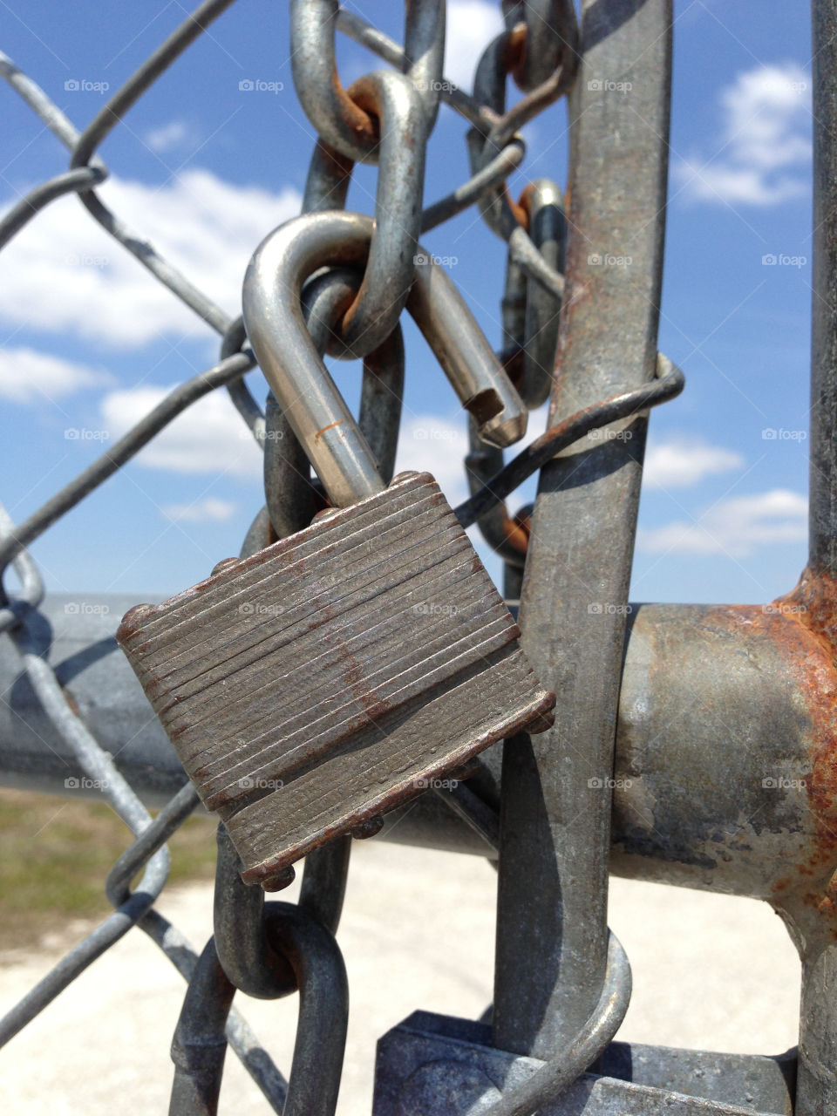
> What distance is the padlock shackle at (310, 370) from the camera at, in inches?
approx. 7 inches
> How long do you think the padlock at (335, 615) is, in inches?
approx. 3 inches
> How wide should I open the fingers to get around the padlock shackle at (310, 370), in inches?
approx. 1 inch
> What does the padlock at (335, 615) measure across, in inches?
approx. 2 inches
